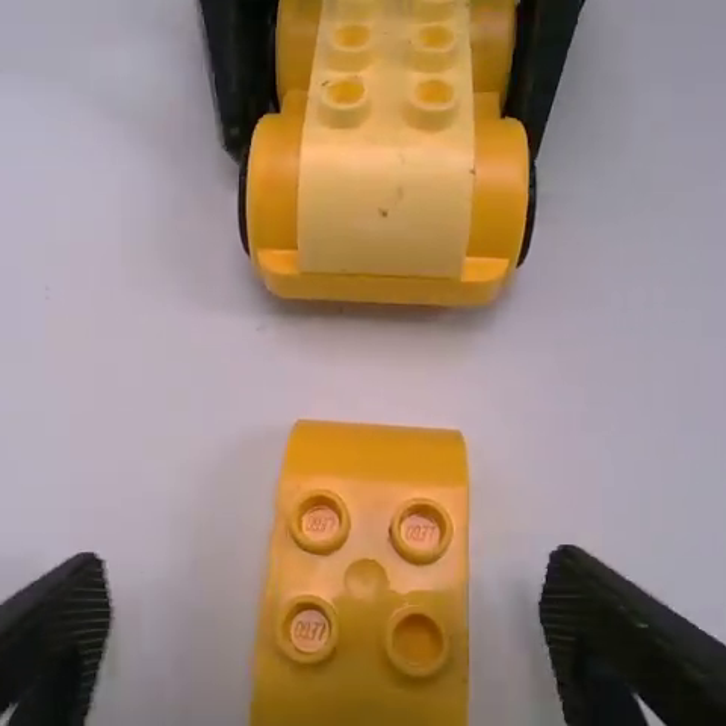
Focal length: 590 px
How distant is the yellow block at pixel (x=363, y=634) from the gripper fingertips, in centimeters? Estimated at 1.2 centimeters.
